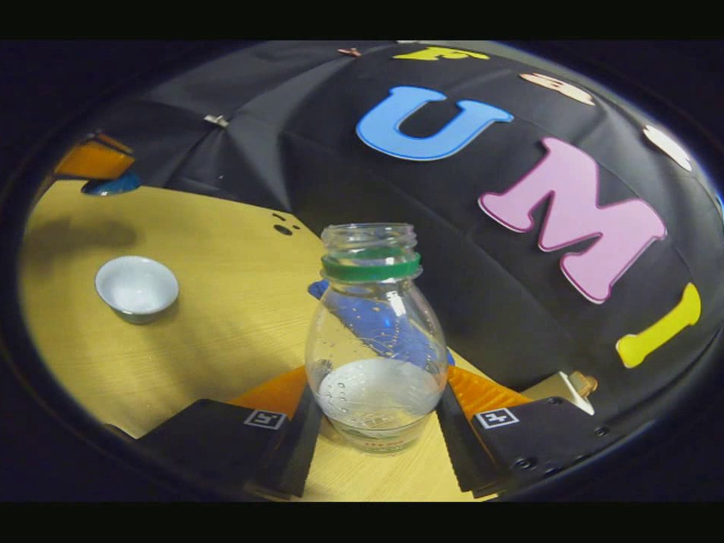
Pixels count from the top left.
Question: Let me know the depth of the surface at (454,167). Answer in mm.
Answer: 444

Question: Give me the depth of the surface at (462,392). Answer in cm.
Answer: 9.5

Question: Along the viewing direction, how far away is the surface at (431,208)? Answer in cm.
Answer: 48.9

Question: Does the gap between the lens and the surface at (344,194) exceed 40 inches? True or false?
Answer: False.

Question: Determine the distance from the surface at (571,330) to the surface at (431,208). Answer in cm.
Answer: 44.4

